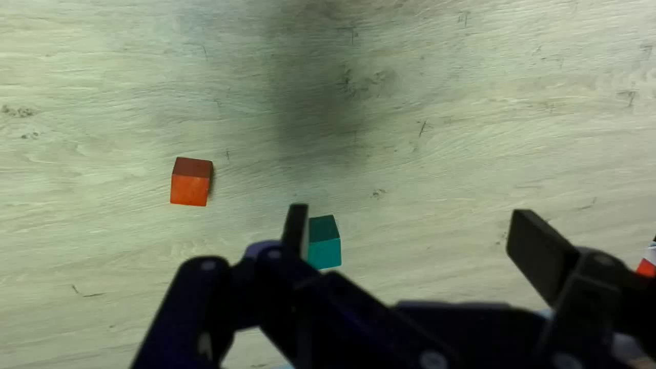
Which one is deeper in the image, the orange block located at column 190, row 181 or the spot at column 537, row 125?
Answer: spot at column 537, row 125
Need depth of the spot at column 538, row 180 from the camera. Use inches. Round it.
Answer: 22
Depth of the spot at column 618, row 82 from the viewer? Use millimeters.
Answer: 493
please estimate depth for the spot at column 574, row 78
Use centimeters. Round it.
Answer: 47
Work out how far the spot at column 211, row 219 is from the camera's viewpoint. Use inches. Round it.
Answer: 19
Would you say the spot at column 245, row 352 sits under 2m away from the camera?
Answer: Yes.
